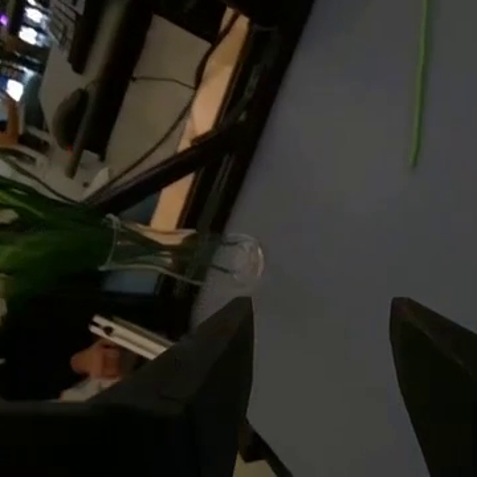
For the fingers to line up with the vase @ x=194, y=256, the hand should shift 9.6 centimetres left.
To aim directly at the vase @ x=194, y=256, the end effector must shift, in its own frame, down.
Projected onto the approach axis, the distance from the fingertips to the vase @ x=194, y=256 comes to 27.7 centimetres.
